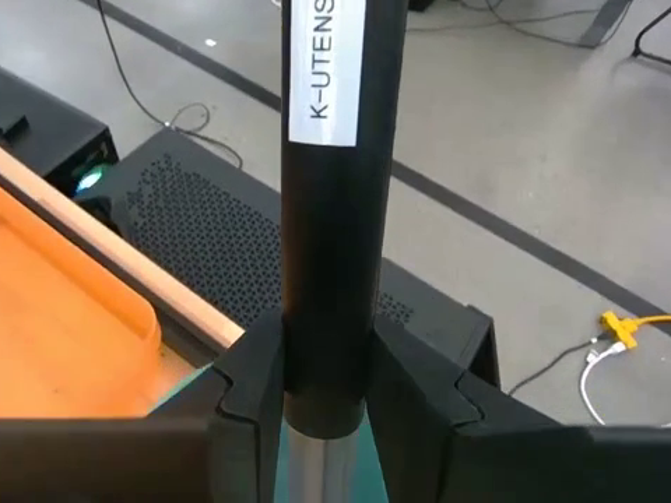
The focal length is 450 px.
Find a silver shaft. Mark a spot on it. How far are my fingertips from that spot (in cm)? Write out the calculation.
Where the fingertips would meet: at (332, 332), depth ≈ 10.9 cm
Silver shaft: at (322, 458), depth ≈ 10.2 cm
Forward = object depth - fingertip depth = 10.2 - 10.9 = -0.7 cm
Right of the fingertips ≈ -0.3 cm
Down from the fingertips ≈ 2.7 cm
Straight-line distance = √(forward² + right² + down²) = √((-0.7)² + (-0.3)² + 2.7²) = 2.8 cm
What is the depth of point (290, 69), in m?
0.075
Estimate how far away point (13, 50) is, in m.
1.778
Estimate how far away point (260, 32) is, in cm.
189.3
